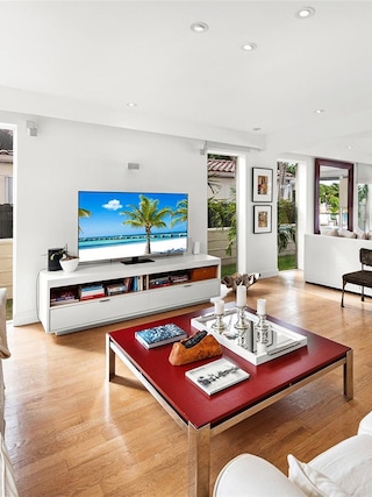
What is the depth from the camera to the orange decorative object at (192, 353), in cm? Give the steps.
Edges: (168, 358), (220, 344)
Actual size across the view ≈ 33.4 cm
Apparent size = √((220 − 168)² + (358 − 344)²) = 54 px
Focal length ≈ 340 px
Depth = focal length × actual size ÷ apparent size = 340 × 33.4 ÷ 54 = 210.3 cm
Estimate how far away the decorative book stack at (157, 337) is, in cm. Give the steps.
Edges: (138, 342), (183, 329)
Actual size across the view ≈ 33.4 cm
Apparent size = √((183 − 138)² + (342 − 329)²) = 47 px
Depth = focal length × actual size ÷ apparent size = 340 × 33.4 ÷ 47 = 241.6 cm
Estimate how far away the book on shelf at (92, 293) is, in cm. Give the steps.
Edges: (79, 294), (105, 290)
Actual size across the view ≈ 28.2 cm
Apparent size = √((105 − 79)² + (294 − 290)²) = 26 px
Depth = focal length × actual size ÷ apparent size = 340 × 28.2 ÷ 26 = 368.8 cm
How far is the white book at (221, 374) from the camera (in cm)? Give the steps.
Edges: (185, 373), (249, 376)
Actual size across the view ≈ 36.1 cm
Apparent size = √((249 − 185)² + (376 − 373)²) = 64 px
Depth = focal length × actual size ÷ apparent size = 340 × 36.1 ÷ 64 = 191.8 cm
